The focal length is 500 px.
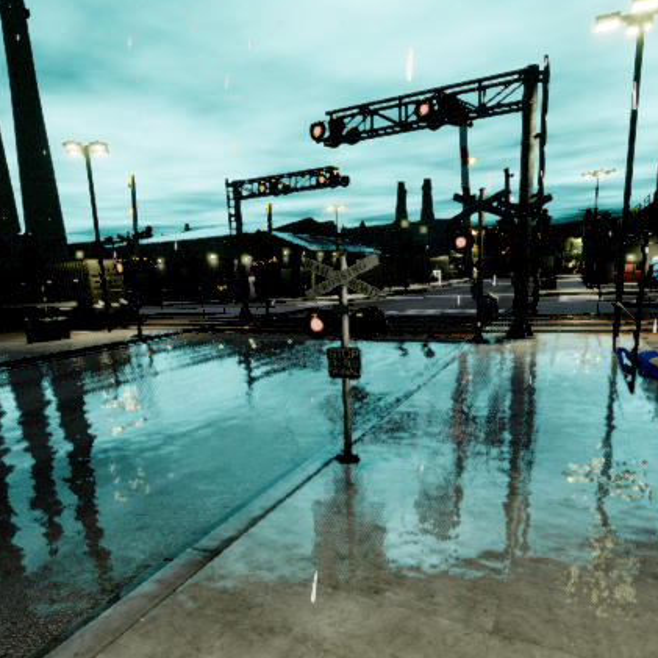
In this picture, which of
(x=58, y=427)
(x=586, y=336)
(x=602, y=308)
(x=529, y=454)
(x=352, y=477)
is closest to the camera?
(x=352, y=477)

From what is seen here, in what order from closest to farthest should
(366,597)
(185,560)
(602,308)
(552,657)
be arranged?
(552,657)
(366,597)
(185,560)
(602,308)

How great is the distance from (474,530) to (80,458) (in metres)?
6.54

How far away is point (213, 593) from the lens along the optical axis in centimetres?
399

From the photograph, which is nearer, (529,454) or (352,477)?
(352,477)

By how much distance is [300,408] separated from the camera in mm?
10924

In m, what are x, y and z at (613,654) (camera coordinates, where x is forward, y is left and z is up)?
(3.29, -1.93, -2.22)

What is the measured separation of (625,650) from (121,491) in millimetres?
6051

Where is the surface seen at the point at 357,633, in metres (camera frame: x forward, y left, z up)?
(3.50, -0.21, -2.27)

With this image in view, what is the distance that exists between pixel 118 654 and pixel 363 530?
8.39 ft

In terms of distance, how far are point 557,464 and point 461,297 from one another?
147 ft

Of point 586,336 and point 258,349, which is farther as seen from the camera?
point 258,349

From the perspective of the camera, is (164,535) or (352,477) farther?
(352,477)

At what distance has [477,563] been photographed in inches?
173

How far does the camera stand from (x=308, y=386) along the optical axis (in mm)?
13105

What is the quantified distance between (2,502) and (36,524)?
110 centimetres

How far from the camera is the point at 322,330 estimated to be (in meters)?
6.80

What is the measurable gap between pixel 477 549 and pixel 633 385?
727 cm

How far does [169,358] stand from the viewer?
745 inches

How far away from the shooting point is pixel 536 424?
8430 mm

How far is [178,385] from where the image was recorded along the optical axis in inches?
548

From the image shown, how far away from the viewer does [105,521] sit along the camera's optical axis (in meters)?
5.86

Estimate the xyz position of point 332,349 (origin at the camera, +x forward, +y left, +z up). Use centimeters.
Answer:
(687, -3, -32)
